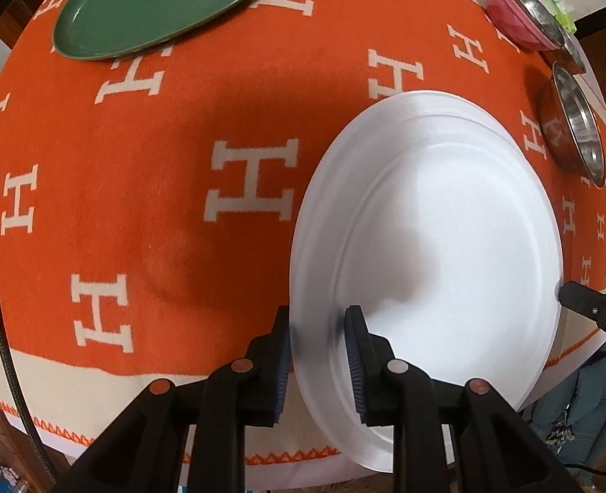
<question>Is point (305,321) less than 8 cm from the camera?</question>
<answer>No</answer>
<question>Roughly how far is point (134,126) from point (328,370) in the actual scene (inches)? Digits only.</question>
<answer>6.4</answer>
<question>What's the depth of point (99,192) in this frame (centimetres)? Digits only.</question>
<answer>11.7</answer>
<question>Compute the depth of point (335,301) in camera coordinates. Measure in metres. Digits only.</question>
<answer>0.121</answer>
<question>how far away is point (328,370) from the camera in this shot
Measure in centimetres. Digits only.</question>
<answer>11.7</answer>
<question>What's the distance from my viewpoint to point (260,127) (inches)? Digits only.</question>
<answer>5.3</answer>
